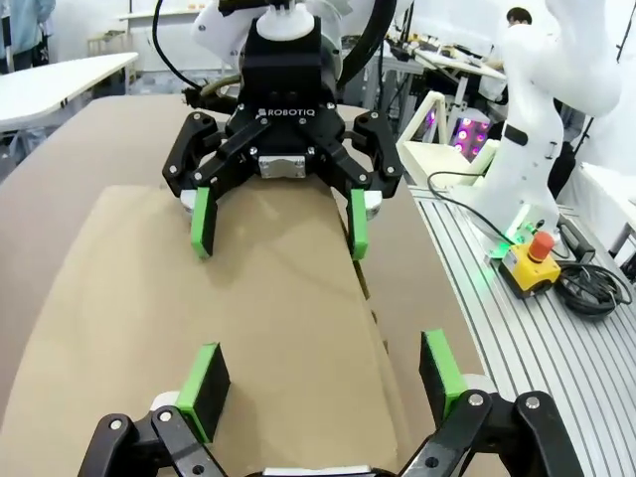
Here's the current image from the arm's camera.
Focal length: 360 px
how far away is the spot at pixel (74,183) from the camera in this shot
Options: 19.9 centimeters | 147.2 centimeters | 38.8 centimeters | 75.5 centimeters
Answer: 38.8 centimeters
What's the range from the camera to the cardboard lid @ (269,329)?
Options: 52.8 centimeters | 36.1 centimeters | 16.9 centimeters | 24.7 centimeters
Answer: 16.9 centimeters
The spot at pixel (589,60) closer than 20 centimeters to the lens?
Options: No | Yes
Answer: No
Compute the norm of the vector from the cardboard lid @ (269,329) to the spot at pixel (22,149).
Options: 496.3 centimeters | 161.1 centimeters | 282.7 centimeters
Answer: 282.7 centimeters
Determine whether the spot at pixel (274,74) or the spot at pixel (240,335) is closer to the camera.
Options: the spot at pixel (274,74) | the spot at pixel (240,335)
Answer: the spot at pixel (240,335)
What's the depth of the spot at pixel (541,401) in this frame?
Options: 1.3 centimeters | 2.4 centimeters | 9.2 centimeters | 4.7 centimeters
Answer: 9.2 centimeters
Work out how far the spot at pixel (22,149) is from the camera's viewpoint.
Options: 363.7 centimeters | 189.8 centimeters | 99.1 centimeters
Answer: 189.8 centimeters
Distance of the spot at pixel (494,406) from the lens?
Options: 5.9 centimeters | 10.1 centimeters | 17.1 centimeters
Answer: 10.1 centimeters
